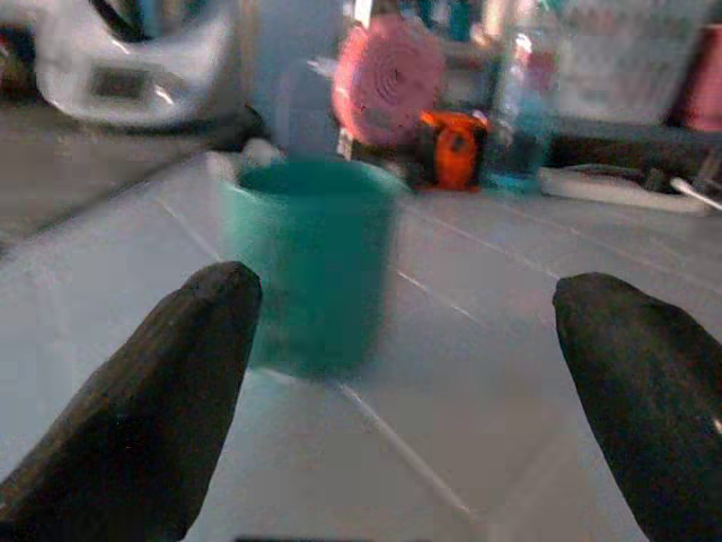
How much farther from the viewer is point [290, 383] than point [658, 446]?
a: 15.6 centimetres
b: 10.9 centimetres
Answer: a
Find the depth of point [538, 34].
a: 50.4 centimetres
b: 99.7 centimetres
c: 197.0 centimetres
Answer: a
From the camera, how far is point [396, 113]?
a: 40.5 centimetres
b: 57.6 centimetres
Answer: b
How far off is point [669, 35] from whoever took this picture?
a: 121.0 centimetres
b: 82.8 centimetres
c: 56.7 centimetres
Answer: c
Say the depth of point [553, 251].
a: 106.2 centimetres
b: 65.9 centimetres
c: 171.1 centimetres
d: 40.9 centimetres
Answer: d
What's the distance from my viewpoint to point [36, 296]?
a: 40.3 centimetres
b: 28.0 centimetres
c: 19.4 centimetres
Answer: b
